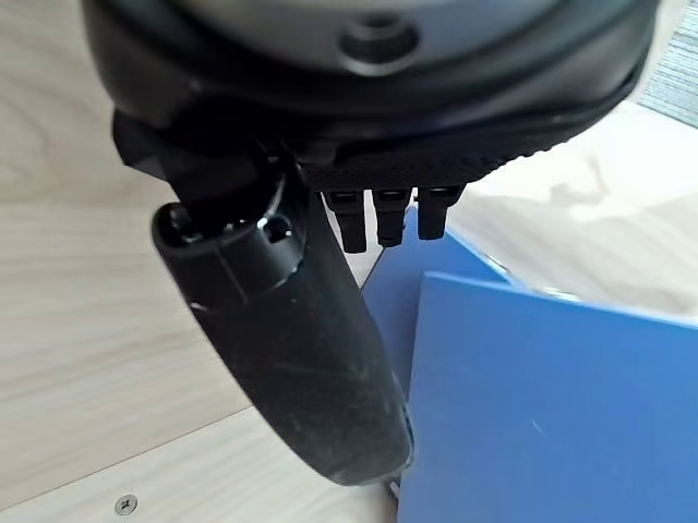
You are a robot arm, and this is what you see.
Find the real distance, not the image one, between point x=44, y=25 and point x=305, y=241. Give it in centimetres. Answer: 13.0 centimetres
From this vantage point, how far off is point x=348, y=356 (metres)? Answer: 0.072 metres
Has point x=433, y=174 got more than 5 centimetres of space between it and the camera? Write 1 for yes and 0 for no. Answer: 1
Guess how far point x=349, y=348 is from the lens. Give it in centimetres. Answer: 7.2 centimetres
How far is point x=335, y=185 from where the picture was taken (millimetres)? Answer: 79 millimetres
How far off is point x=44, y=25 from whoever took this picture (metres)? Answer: 0.108 metres
